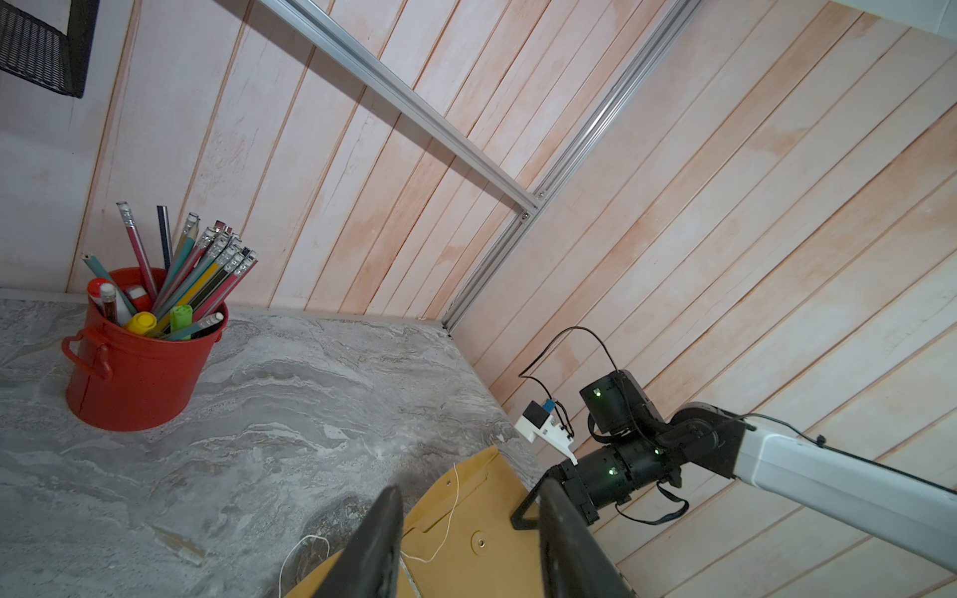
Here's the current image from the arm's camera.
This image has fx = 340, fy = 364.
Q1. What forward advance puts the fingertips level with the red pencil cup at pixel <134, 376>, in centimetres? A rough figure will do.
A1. Only counting the approach direction, the red pencil cup at pixel <134, 376> is forward of the fingertip plane by 17 cm.

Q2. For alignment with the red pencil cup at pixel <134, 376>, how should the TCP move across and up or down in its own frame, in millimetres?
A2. The sideways and vertical offset from the gripper's axis to the red pencil cup at pixel <134, 376> is 286 mm left and 91 mm down.

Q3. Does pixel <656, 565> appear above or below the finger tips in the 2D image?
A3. In the 2D image, pixel <656, 565> is below the finger tips.

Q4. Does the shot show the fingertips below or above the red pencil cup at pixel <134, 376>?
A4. In the shot, the fingertips are below the red pencil cup at pixel <134, 376>.

